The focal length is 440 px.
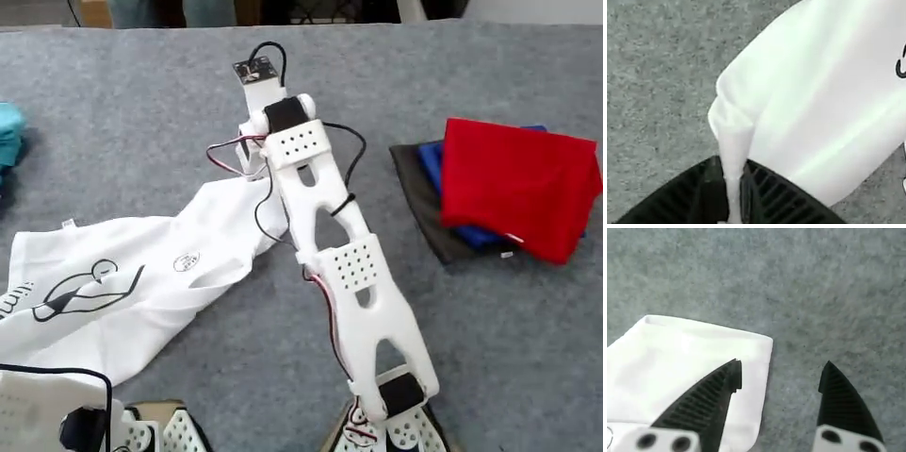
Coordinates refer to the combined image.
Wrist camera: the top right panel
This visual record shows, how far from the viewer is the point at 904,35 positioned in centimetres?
17.8

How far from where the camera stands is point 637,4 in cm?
20.7

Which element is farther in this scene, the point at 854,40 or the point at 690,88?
the point at 690,88

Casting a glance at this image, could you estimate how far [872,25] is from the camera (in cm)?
17.6

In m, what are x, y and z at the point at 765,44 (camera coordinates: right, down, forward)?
(0.004, -0.030, 0.194)

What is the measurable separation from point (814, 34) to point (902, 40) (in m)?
0.036

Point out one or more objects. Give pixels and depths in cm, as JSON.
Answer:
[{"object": "cloth", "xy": [875, 50], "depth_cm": 17.9}]

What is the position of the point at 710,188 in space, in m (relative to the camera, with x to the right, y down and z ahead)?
(-0.012, 0.020, 0.116)

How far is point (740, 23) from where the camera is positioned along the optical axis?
0.208 m

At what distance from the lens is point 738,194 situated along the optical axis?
0.126m

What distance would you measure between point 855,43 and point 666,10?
9.1 centimetres

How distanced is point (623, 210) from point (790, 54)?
0.443ft

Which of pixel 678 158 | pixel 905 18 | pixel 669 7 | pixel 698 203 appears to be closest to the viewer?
pixel 698 203

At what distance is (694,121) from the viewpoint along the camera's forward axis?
22.8cm

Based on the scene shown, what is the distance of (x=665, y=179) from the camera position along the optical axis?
242mm

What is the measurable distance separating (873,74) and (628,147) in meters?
0.132

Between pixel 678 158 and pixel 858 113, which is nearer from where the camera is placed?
pixel 858 113

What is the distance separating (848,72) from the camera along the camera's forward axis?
18.0 centimetres
